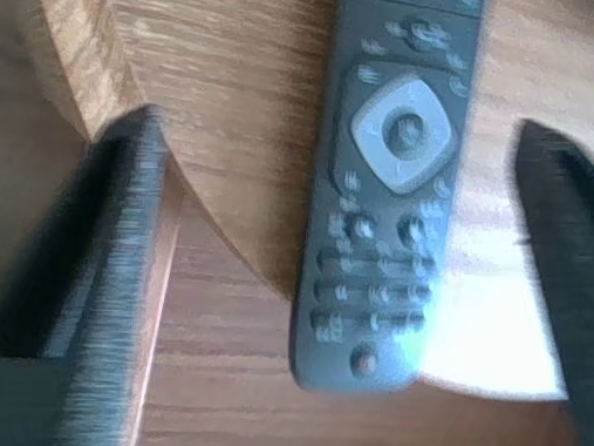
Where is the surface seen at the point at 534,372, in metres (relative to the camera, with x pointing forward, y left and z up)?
(0.291, -0.089, -0.055)

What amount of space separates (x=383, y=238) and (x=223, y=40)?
0.252ft

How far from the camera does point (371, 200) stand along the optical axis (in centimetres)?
22.5

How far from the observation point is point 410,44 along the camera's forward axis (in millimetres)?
219

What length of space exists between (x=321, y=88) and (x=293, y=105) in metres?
0.01

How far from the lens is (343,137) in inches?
8.55

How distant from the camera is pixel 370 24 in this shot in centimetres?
21.4

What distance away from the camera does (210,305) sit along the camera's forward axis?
1.172ft

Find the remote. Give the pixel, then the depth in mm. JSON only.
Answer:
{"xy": [400, 128], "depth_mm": 222}

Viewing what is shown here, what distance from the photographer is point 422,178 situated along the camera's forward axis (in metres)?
0.23

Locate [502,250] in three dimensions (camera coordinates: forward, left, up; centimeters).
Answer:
(27.6, -7.3, -0.9)

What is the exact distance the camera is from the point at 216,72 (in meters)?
0.23

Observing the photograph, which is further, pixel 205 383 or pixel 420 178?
pixel 205 383

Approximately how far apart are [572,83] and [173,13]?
0.15 meters

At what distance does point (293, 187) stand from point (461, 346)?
0.09 m

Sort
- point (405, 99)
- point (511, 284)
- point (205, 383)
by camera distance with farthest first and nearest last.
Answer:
1. point (205, 383)
2. point (511, 284)
3. point (405, 99)

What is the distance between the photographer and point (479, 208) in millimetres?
269

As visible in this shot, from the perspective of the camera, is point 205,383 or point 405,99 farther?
point 205,383
